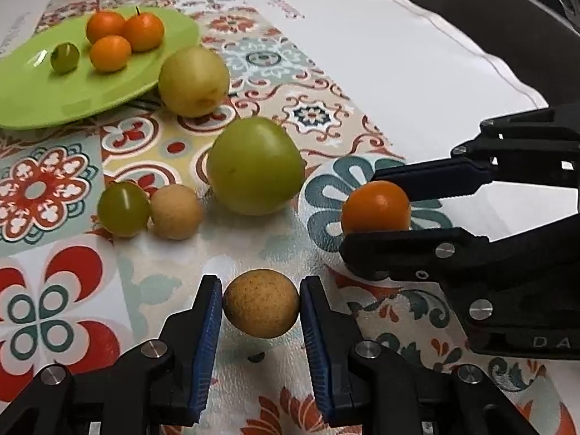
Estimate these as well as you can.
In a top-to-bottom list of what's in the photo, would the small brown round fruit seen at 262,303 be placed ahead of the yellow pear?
no

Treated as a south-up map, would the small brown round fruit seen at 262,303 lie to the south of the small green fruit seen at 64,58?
no

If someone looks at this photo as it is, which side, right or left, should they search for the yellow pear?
left

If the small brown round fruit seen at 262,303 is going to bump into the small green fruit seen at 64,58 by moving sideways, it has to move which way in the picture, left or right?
left

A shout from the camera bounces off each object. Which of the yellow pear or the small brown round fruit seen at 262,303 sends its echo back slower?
the yellow pear

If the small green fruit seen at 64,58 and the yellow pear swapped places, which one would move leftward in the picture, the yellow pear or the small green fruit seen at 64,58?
the yellow pear

